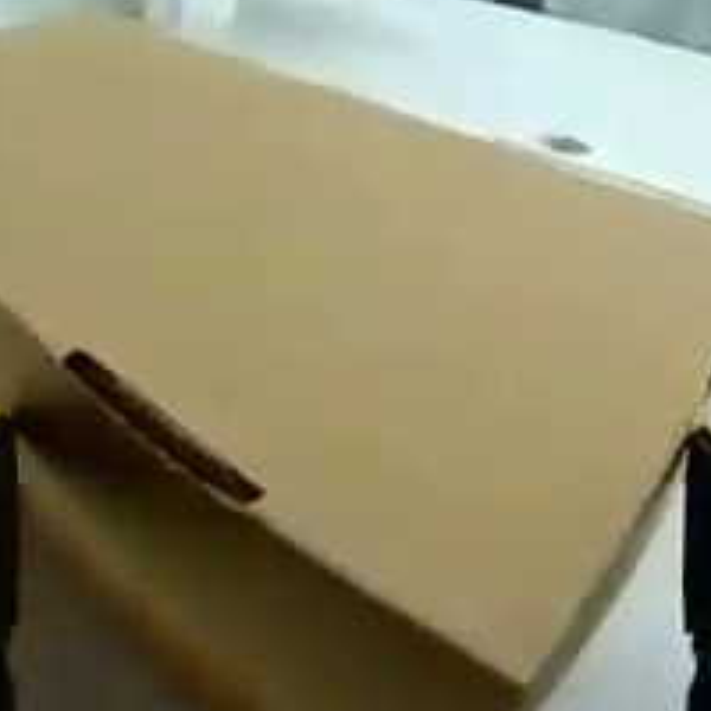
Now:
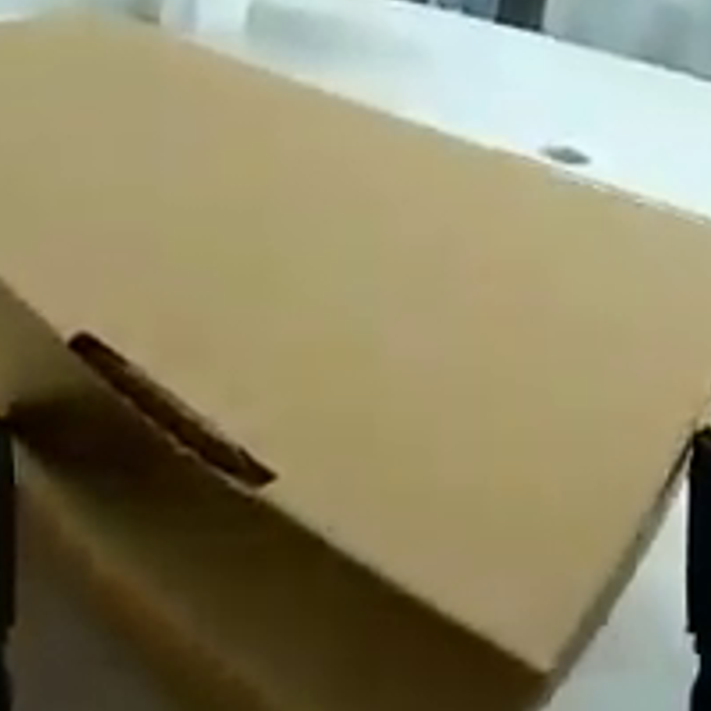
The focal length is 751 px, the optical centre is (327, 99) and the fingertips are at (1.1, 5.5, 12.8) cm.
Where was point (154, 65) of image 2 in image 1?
[145, 65]
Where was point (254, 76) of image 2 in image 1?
[243, 71]
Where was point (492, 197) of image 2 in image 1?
[486, 192]
